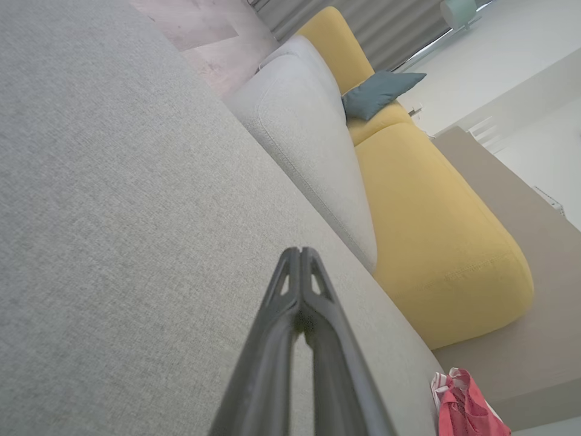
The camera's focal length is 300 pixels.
Relative to the camera, the spot at (112, 184) sits at a depth of 0.19 metres.
The spot at (433, 49) lies at roughly 3.07 metres from the camera.
Of the spot at (483, 151) and the spot at (430, 229), the more remote from the camera is the spot at (483, 151).
